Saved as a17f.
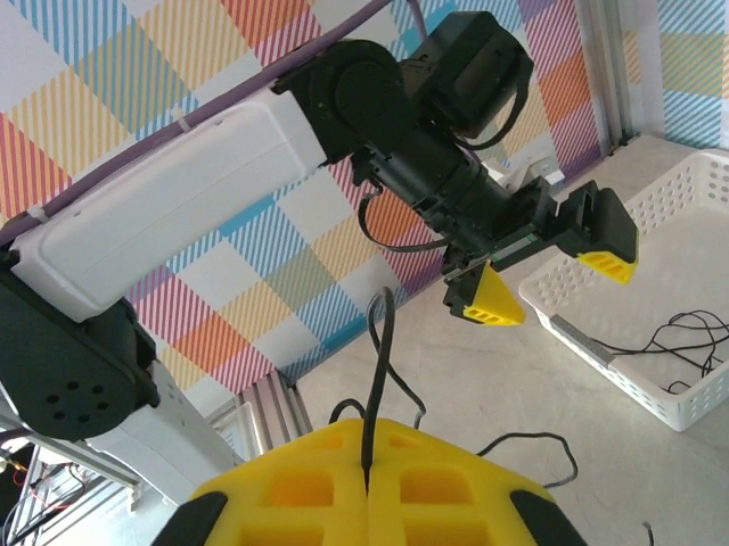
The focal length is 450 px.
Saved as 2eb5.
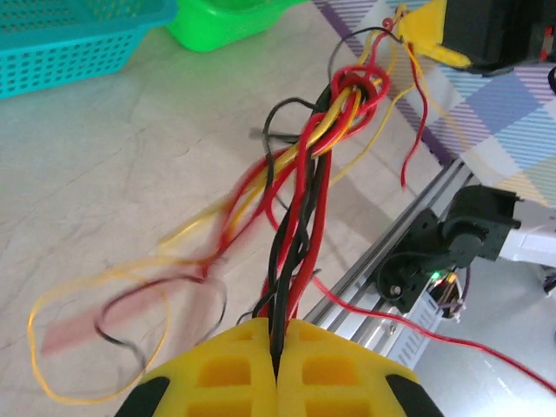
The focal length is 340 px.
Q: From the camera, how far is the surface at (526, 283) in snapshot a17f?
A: 53.4 cm
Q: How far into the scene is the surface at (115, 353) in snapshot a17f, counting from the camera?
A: 26.8 cm
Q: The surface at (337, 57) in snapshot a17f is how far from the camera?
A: 24.0 cm
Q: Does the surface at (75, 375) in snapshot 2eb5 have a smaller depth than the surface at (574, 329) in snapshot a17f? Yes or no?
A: yes
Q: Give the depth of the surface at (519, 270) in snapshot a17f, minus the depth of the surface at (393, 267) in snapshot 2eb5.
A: 19.3 cm
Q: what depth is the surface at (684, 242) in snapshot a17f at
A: 55.6 cm
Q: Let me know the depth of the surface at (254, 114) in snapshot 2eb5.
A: 47.6 cm
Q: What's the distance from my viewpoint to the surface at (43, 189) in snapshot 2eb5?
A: 31.0 cm
